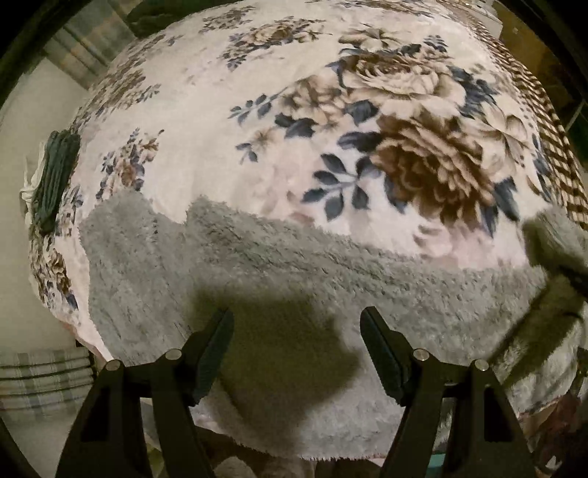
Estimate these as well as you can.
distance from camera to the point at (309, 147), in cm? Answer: 22.6 cm
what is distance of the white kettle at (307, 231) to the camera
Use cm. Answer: no white kettle in view
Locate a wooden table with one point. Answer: wooden table not visible
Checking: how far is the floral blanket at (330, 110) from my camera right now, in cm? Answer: 22.9 cm
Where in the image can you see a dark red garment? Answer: dark red garment not found
